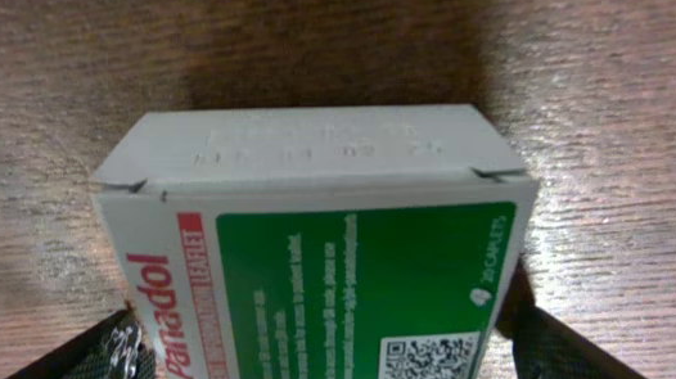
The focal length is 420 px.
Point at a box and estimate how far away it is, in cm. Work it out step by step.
Pixel: (315, 226)
Edge pixels: (118, 258), (515, 258)
Apparent size = 515 - 118 = 397 px
True size ~ 4.7 cm
Depth = focal length * true size / apparent size = 420 * 4.7 / 397 = 5.0 cm
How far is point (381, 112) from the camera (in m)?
0.061
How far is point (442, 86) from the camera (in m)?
0.066
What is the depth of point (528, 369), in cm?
7.7
